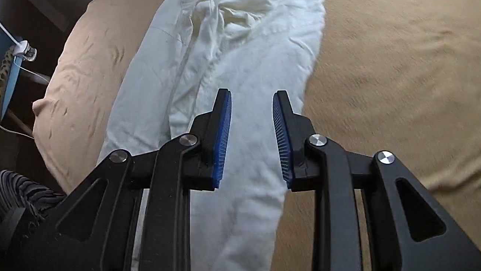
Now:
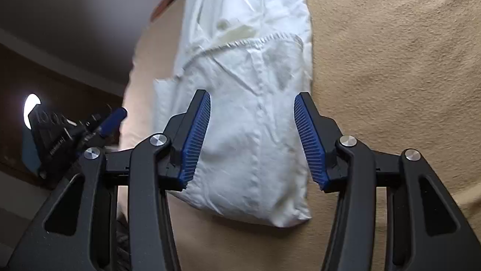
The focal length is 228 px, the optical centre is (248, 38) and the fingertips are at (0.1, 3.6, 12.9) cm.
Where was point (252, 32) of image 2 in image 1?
[268, 8]
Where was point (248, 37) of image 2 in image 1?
[263, 11]
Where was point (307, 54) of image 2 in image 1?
[316, 43]
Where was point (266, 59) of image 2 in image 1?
[278, 35]
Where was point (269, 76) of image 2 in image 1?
[279, 50]
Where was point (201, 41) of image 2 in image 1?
out of view
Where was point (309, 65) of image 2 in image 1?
[316, 53]
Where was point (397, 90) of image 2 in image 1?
[385, 94]
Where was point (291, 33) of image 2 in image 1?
[306, 22]
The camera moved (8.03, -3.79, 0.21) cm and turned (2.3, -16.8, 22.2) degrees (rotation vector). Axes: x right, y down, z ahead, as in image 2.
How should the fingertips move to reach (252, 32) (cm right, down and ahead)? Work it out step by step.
Same point in image 1: (268, 8)
Lens distortion: small
With the camera's turn undone = (268, 8) rotated by (-2.3, 16.8, -22.2) degrees = (325, -3)
Parallax in x = 325 − 252 = 73 px
Pixels from centre = 325 − 248 = 77 px
Depth = (focal length × move right − pixels from centre × move ahead) / parallax = (228 × 8.03 − 77 × 0.21) / 73 = (1830.84 − 16.17) / 73 = 1814.67 / 73 = 24.9 cm
Right of the camera = (x − centre x) × depth / focal length = (252 − 248) × 24.9 / 228 = 0.4 cm
Down from the camera = (y − centre y) × depth / focal length = (32 − 38) × 24.9 / 228 = -0.7 cm
Offset = (right, down, depth) − fingertips = (0.4, -0.7, 24.9) − (0.1, 3.6, 12.9) = (0.3, -4.3, 12.0) cm
Between the fingers? no
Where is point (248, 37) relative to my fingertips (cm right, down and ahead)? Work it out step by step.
Same point in image 1: (263, 11)
Lens distortion: small
With the camera's turn undone = (263, 11) rotated by (-2.3, 16.8, -22.2) degrees = (321, 2)
Parallax in x = 321 − 248 = 73 px
Pixels from centre = 321 − 248 = 73 px
Depth = (focal length × move right − pixels from centre × move ahead) / parallax = (228 × 8.03 − 73 × 0.21) / 73 = (1830.84 − 15.33) / 73 = 1815.51 / 73 = 24.9 cm
Right of the camera = (x − centre x) × depth / focal length = (248 − 248) × 24.9 / 228 = 0.0 cm
Down from the camera = (y − centre y) × depth / focal length = (37 − 38) × 24.9 / 228 = -0.1 cm
Offset = (right, down, depth) − fingertips = (0.0, -0.1, 24.9) − (0.1, 3.6, 12.9) = (-0.1, -3.7, 12.0) cm
Between the fingers? no
